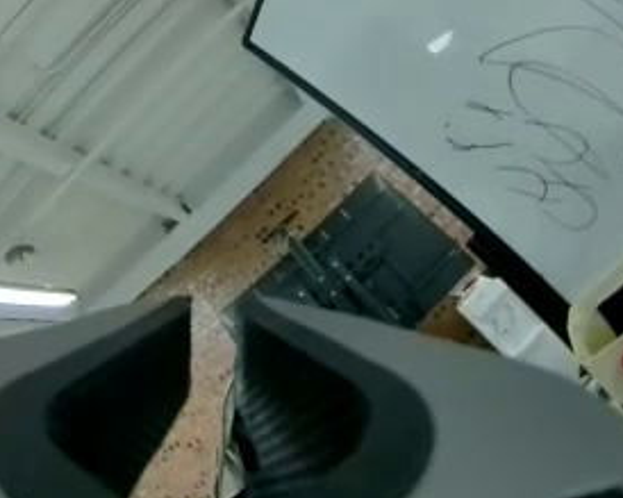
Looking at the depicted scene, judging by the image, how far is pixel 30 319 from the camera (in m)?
2.759

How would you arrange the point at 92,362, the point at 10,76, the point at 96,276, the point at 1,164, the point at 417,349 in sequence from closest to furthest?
1. the point at 92,362
2. the point at 417,349
3. the point at 10,76
4. the point at 1,164
5. the point at 96,276

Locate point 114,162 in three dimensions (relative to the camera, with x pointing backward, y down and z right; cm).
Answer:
(-211.7, -54.9, -138.6)

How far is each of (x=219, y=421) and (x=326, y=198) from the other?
1.909 meters

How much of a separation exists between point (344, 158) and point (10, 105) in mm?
2371

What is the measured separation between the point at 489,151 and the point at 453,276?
4.607 feet

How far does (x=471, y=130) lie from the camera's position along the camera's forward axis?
1.473 feet

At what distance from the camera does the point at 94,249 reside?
273.2cm

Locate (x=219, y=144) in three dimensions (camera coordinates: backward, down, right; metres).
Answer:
(-2.810, -0.885, -0.784)

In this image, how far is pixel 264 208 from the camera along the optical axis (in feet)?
9.261

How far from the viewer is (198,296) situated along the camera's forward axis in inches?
113.16

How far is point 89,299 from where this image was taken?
3109 mm

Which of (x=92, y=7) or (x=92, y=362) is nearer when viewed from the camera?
(x=92, y=362)

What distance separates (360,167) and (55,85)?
221.1cm

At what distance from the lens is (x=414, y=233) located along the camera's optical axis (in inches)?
71.51

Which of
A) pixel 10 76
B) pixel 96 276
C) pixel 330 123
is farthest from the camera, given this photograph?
pixel 96 276

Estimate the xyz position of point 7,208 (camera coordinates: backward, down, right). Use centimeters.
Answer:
(-172.9, -11.7, -197.6)

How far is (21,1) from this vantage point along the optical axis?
0.872 m

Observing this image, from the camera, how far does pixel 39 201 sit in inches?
73.96

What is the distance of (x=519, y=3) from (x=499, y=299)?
1.962 meters

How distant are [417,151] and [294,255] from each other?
1.392 meters

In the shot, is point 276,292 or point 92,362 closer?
point 92,362

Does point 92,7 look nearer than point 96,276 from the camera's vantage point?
Yes
